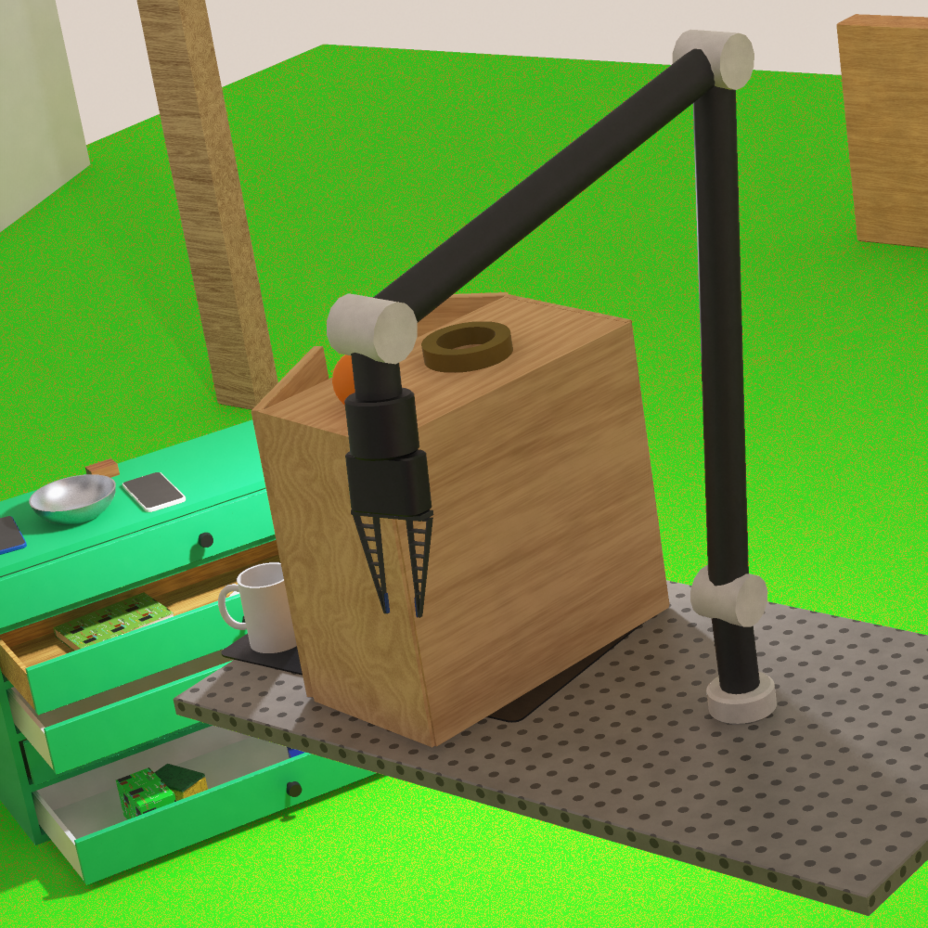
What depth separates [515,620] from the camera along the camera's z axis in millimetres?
3359

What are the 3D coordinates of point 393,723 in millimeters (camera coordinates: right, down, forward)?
(-88, 326, 3347)

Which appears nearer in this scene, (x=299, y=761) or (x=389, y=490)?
(x=389, y=490)

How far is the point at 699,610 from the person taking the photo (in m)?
3.221

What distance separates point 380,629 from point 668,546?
2.178 m

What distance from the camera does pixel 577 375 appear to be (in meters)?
3.352

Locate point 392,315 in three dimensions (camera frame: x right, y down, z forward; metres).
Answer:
(-0.073, -0.150, 2.692)

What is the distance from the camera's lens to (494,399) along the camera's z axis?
128.28 inches

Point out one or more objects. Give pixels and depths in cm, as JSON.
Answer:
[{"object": "mug", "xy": [263, 609], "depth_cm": 358.7}]

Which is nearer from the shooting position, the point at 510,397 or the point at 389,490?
the point at 389,490

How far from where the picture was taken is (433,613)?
3.257 m

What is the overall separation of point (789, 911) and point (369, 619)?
1153mm

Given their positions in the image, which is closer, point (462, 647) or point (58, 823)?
point (462, 647)

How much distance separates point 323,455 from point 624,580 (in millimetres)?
484

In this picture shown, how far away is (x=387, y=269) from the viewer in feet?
23.917

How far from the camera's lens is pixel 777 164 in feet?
25.029

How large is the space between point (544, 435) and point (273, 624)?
0.511 meters

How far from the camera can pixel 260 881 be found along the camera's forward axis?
14.595ft
